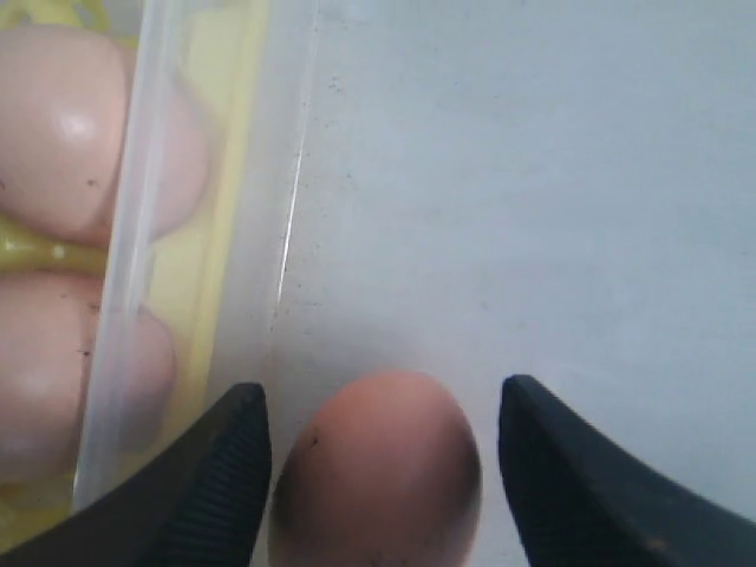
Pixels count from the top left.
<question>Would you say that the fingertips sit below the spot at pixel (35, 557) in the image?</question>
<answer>no</answer>
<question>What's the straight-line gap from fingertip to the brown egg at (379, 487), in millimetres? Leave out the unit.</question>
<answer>27</answer>
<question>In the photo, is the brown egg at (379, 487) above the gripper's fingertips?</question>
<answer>no</answer>
